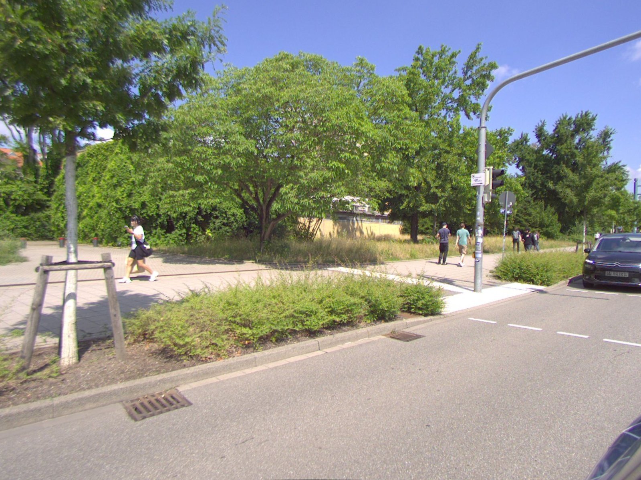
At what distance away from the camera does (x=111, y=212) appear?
66.7ft

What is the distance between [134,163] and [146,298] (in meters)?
9.63

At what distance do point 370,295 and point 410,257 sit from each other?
40.1 ft

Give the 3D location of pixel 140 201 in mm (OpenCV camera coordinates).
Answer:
(-9090, -1885, 19880)

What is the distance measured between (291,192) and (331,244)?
7783 millimetres

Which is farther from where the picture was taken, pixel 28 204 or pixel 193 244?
pixel 28 204

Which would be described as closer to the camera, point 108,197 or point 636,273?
point 636,273

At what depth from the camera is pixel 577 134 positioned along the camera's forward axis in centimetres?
5915

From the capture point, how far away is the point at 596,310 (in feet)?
26.9

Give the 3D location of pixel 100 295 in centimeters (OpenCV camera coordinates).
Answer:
(-441, 107, 794)

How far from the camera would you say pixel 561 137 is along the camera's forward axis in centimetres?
5494

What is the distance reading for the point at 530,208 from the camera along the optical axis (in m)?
51.4

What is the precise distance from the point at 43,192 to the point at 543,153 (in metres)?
61.4

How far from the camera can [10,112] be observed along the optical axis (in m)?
3.87

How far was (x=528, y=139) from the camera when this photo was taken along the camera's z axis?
199 feet

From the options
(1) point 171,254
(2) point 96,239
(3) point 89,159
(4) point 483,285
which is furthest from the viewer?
(3) point 89,159

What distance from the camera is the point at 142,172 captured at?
1497 cm

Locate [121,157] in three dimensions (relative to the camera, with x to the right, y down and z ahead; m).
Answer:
(-10.31, -4.13, 20.41)

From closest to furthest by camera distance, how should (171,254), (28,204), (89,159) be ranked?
1. (171,254)
2. (89,159)
3. (28,204)

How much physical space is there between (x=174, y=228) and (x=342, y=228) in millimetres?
18250

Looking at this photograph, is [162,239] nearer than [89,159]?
Yes

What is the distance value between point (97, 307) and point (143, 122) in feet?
13.3

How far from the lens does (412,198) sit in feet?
83.9
